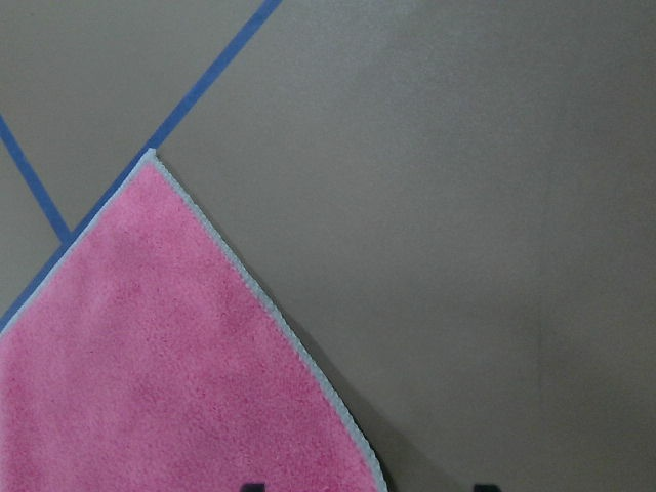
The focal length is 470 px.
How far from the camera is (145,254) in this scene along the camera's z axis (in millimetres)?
274

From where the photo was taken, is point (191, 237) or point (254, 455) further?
point (191, 237)

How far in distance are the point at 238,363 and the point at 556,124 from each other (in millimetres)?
183

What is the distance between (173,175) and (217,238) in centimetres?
5.4

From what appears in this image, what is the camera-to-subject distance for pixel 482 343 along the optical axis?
19.7 centimetres

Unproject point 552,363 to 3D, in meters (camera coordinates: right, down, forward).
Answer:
(0.088, 0.047, 0.186)

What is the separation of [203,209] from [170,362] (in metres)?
0.085

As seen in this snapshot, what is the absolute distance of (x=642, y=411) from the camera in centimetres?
17.1

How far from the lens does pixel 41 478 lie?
0.913 feet

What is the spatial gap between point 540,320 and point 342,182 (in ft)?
0.357

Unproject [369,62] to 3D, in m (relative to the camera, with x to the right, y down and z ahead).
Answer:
(0.021, -0.093, 0.240)

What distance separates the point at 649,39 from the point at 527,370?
14.3cm

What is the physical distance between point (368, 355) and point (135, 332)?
137mm

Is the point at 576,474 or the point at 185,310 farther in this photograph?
the point at 185,310

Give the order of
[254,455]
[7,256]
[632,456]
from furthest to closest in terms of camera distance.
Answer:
[7,256] → [254,455] → [632,456]

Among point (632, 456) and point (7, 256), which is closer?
point (632, 456)

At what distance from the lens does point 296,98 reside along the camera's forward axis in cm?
25.4

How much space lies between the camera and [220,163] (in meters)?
0.267

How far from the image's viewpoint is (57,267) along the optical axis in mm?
304

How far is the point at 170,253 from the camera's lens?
267 mm

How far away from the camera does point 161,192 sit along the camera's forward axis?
277mm

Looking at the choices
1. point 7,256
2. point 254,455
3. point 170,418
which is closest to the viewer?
point 254,455

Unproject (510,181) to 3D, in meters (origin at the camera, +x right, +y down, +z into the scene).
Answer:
(0.078, -0.027, 0.203)
